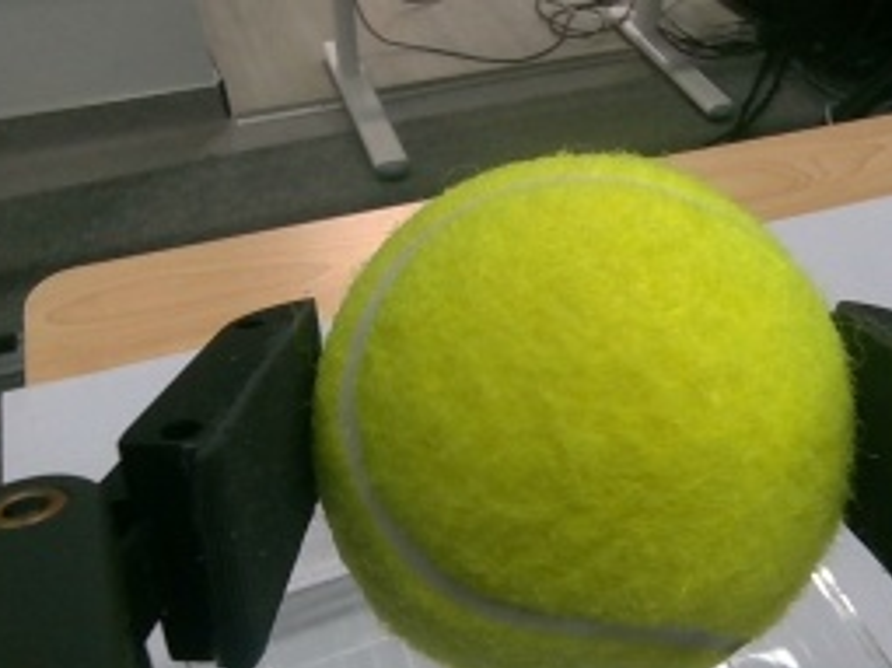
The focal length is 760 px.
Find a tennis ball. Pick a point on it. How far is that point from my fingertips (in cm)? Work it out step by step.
Where the fingertips would meet: at (558, 387), depth ≈ 10.8 cm
Tennis ball: at (582, 407), depth ≈ 8.1 cm
Forward = object depth - fingertip depth = 8.1 - 10.8 = -2.7 cm
Right of the fingertips ≈ 0.1 cm
Down from the fingertips ≈ 0.3 cm
Total distance = sqrt(forward^2 + right^2 + down^2) = sqrt((-2.7)^2 + 0.1^2 + 0.3^2) = 2.7 cm
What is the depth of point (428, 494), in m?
0.086
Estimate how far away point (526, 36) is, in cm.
198.4
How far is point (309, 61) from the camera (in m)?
1.800
